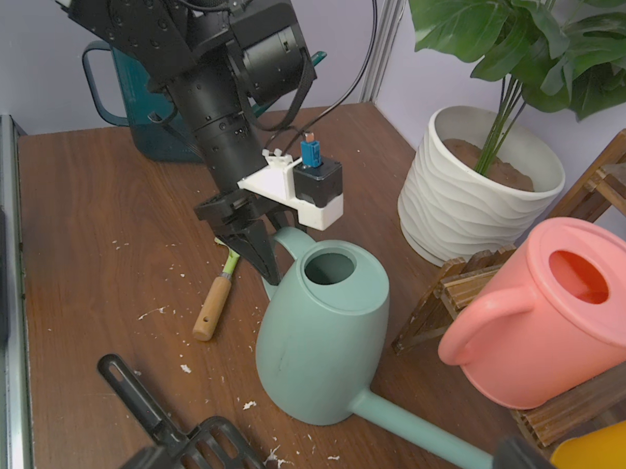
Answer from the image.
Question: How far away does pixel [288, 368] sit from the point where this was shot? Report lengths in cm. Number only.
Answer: 32.3

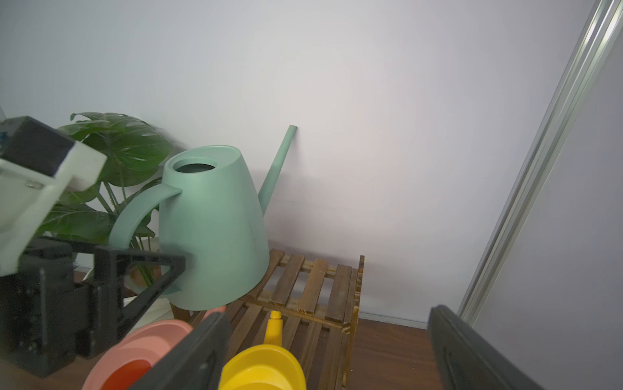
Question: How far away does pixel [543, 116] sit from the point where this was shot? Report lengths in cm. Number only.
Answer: 39.1

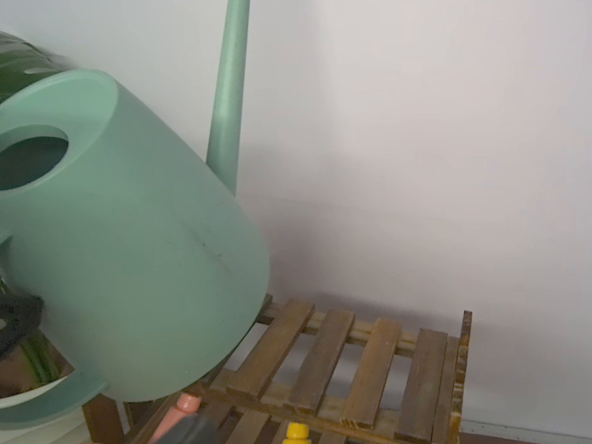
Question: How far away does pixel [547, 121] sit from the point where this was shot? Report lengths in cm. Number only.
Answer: 40.3

